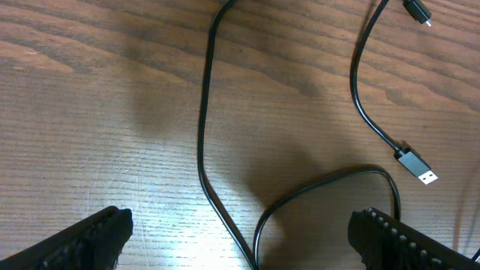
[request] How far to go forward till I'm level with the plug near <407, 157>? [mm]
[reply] 114mm
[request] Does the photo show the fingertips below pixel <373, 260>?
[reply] no
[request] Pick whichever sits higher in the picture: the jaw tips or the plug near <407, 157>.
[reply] the plug near <407, 157>
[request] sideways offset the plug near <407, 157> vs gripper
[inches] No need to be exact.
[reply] 6in to the right
